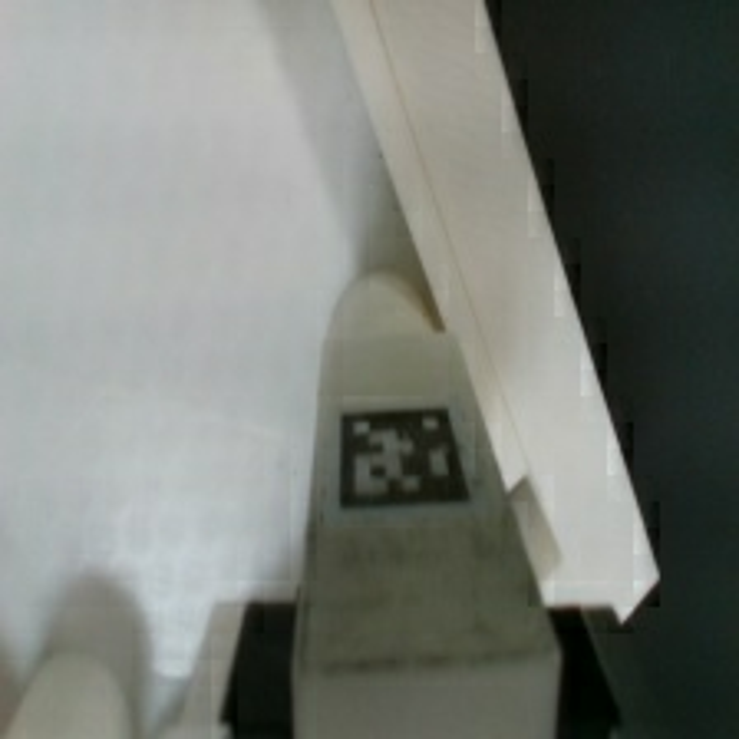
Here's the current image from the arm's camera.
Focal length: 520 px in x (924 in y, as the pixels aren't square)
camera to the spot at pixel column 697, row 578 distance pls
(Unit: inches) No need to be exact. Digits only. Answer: 7
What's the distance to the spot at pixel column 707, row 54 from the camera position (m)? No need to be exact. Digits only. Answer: 0.14
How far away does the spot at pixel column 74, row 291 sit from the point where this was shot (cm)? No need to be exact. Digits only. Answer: 14
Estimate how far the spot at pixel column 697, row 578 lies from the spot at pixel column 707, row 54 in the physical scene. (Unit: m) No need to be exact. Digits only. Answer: 0.09
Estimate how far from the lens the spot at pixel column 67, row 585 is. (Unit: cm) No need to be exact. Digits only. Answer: 15
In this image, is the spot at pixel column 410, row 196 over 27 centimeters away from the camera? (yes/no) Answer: no
